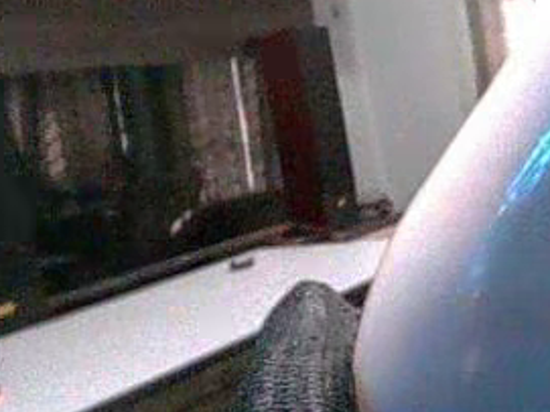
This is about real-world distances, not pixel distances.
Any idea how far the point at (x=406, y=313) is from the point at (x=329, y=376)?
About 1.2 cm.
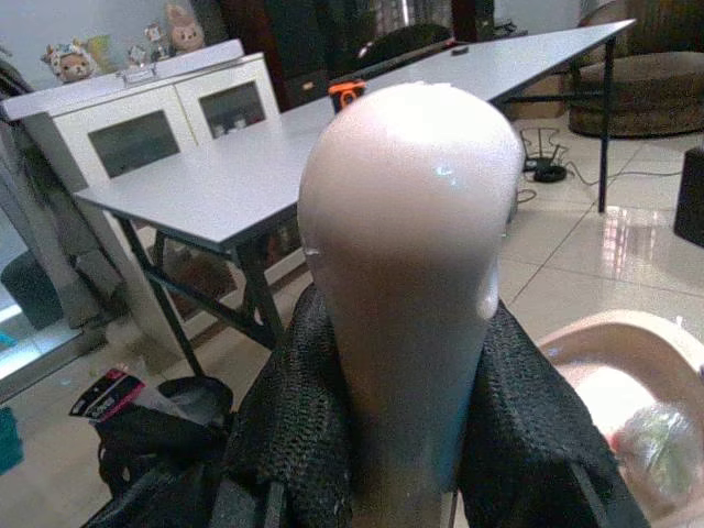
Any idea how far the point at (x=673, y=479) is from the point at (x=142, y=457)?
About 82.9 cm.
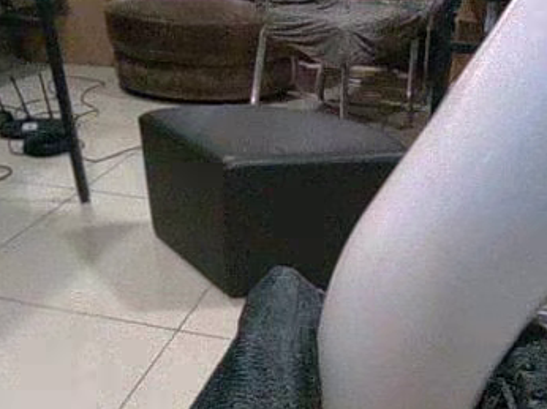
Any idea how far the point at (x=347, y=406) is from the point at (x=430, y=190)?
About 2.6 cm.
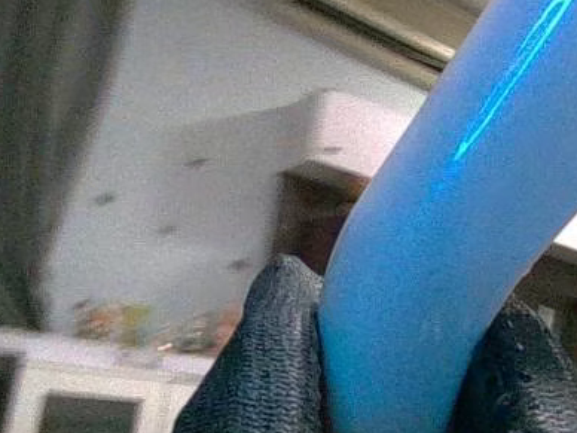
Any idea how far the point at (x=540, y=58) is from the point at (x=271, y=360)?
About 4.5 cm.
